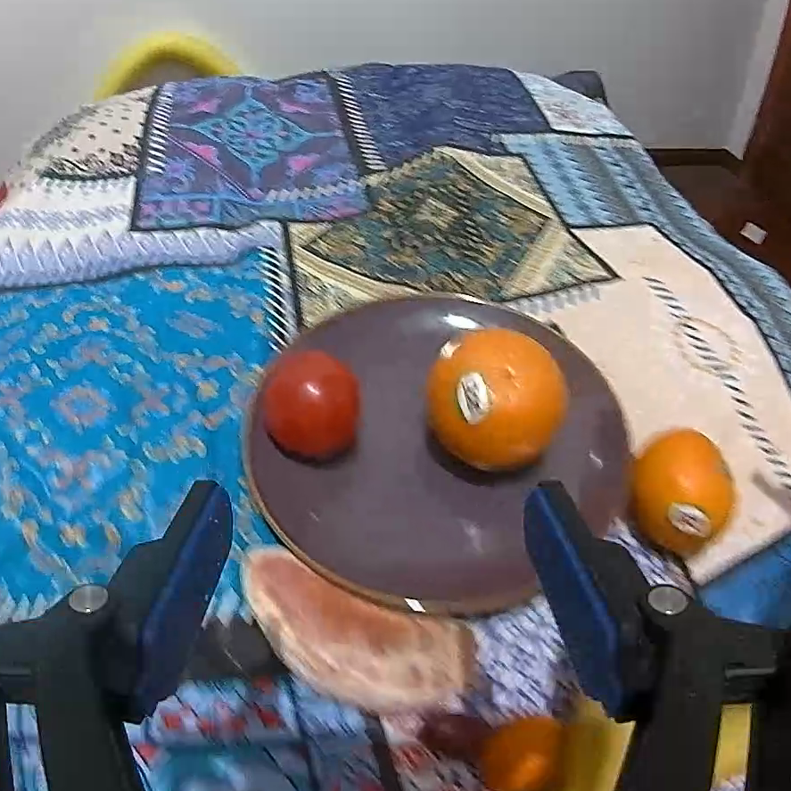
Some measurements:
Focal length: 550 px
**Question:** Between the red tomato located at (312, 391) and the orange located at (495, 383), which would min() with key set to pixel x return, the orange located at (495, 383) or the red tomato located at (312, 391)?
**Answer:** The red tomato

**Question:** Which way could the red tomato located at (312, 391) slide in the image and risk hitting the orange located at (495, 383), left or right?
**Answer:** Right

